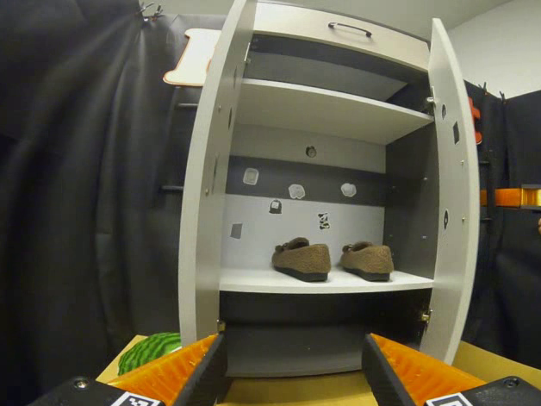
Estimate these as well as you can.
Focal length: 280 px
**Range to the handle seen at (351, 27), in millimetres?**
545 mm or so.

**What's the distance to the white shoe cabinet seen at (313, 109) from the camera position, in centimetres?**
The depth is 63.5 cm.

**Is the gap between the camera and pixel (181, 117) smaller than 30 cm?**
no

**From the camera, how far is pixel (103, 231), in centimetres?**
Close to 70.0 cm.

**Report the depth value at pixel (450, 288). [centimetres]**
40.7 cm or so.

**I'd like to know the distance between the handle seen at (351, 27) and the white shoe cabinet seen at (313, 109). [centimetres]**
Just about 28.5 cm.

